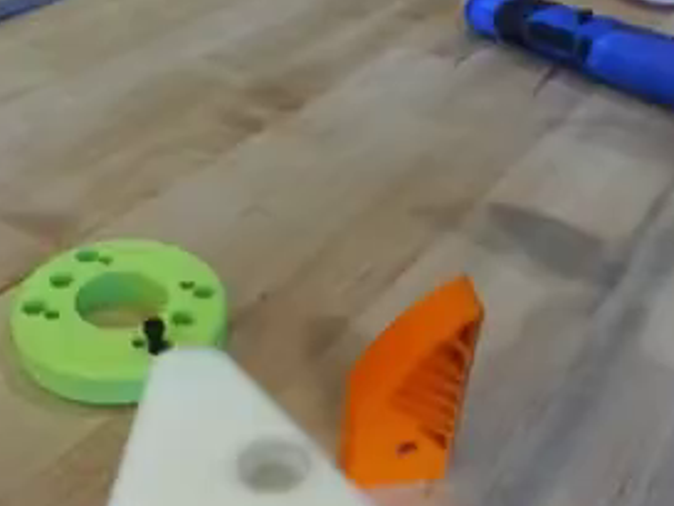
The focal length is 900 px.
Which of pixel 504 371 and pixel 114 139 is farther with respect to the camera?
pixel 114 139

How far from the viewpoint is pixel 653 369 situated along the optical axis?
410 mm

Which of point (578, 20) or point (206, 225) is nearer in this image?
point (206, 225)

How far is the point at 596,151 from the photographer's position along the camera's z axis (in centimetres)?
56.4

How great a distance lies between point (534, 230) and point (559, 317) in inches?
2.76

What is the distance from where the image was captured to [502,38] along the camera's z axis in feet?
2.195

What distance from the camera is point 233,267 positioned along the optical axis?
0.443 m

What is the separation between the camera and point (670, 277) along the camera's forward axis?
1.533 ft

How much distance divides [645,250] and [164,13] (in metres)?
0.388

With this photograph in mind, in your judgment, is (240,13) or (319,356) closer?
(319,356)

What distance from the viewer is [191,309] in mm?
388

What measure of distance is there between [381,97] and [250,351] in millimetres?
254

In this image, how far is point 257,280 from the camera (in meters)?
0.438

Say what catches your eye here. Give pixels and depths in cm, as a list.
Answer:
- lime-green disc (117,312): 40.7 cm
- blue screwdriver (606,45): 61.6 cm
- bare white holder (225,492): 10.5 cm

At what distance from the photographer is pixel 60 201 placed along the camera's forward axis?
476mm

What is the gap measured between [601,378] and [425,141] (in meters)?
0.207

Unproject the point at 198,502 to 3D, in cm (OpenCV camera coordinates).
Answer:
(-1.6, 2.8, 10.4)

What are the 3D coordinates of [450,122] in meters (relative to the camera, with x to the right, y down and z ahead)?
(0.074, -0.085, 0.576)
